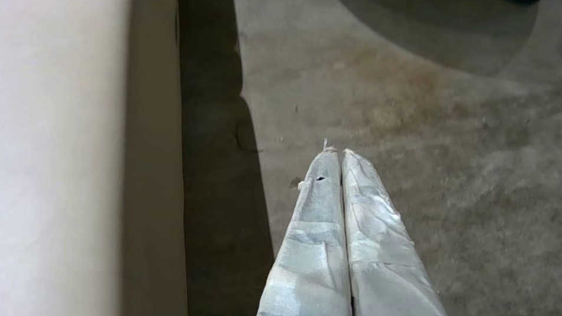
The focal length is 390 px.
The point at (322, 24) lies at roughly 42 in from the camera.
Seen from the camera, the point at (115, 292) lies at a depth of 12 in.
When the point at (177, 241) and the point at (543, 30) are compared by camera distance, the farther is the point at (543, 30).
